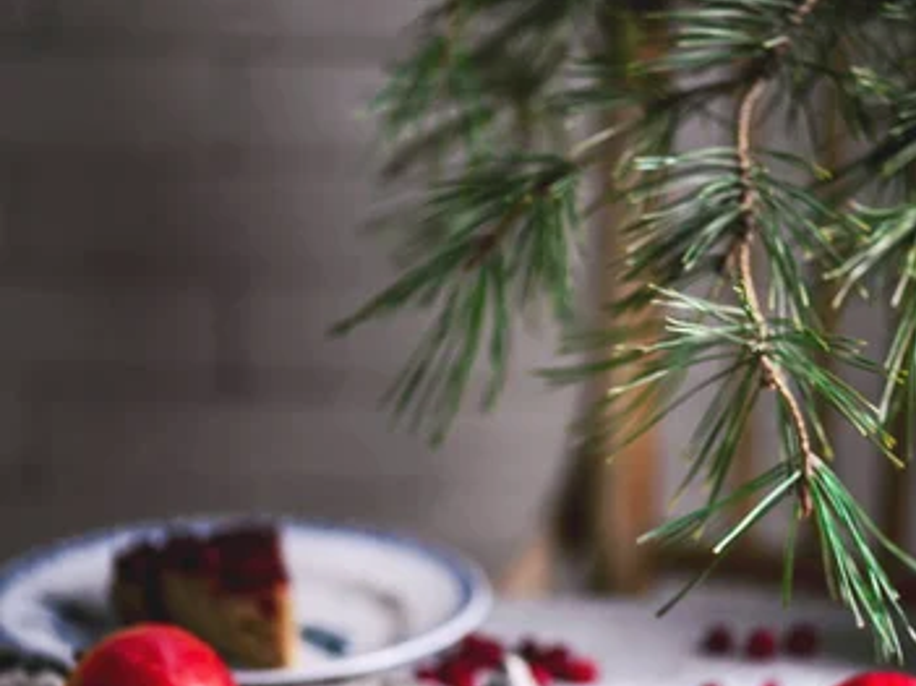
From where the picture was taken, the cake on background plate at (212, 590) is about 1.45m away.
